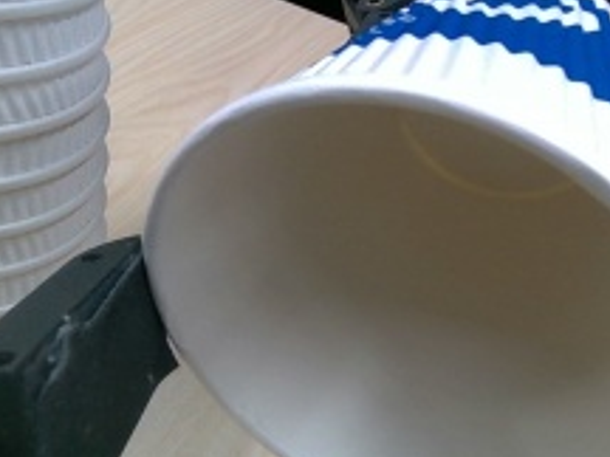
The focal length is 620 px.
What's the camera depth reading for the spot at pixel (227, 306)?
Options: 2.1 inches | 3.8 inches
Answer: 3.8 inches
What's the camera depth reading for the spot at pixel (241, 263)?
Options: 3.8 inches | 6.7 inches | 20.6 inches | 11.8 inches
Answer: 3.8 inches
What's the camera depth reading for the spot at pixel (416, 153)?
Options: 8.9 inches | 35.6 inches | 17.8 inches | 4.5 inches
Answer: 4.5 inches
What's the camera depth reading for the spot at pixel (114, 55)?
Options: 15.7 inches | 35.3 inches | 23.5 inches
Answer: 15.7 inches
